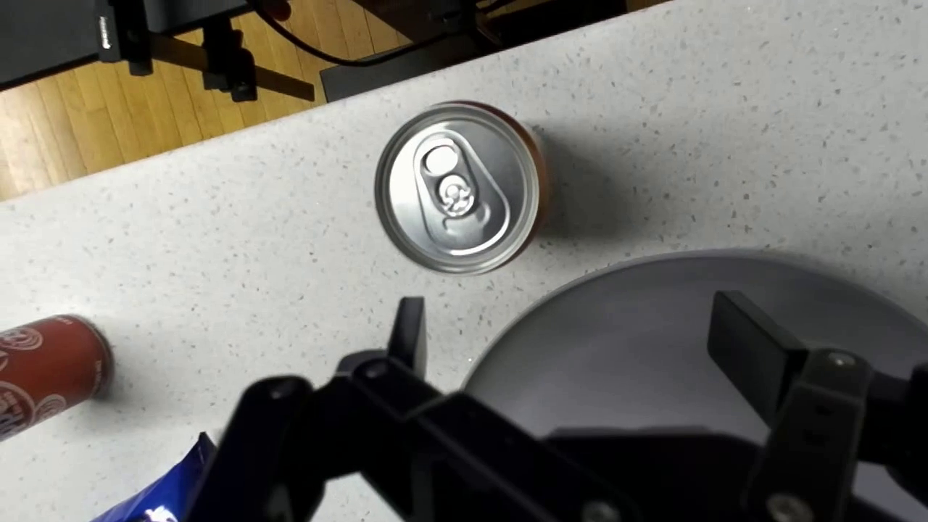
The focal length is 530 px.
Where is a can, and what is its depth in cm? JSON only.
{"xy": [462, 171], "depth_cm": 16.5}
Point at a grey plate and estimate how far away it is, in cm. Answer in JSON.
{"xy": [597, 363], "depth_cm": 27.0}
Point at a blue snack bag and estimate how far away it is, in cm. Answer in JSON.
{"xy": [172, 486], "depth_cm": 30.3}
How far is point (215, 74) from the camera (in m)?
0.428
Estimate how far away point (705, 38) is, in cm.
23.6
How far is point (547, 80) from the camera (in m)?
0.253
